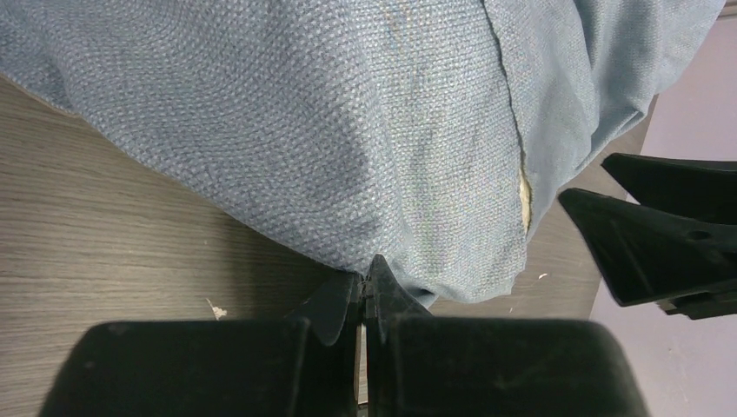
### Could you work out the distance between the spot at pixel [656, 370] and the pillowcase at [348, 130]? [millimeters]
~873mm

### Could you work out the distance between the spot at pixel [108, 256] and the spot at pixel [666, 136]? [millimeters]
~940mm

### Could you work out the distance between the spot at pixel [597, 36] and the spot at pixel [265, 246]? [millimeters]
~329mm

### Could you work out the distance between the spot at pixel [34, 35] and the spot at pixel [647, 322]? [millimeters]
~945mm

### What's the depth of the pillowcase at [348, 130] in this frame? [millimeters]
~137mm

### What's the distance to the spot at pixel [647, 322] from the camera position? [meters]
~0.733m

